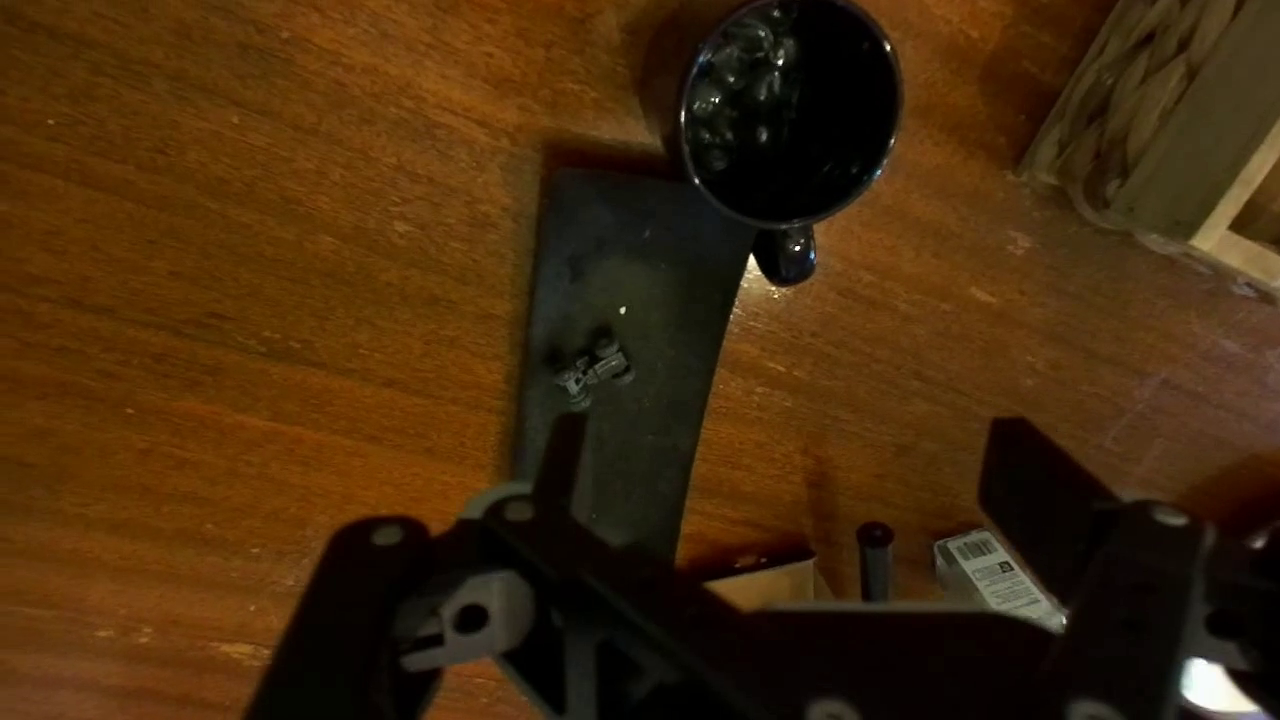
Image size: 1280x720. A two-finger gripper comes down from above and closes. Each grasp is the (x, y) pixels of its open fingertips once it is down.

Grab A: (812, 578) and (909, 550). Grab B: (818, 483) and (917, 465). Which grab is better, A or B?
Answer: A

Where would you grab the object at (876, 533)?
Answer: [[809, 516], [909, 562]]

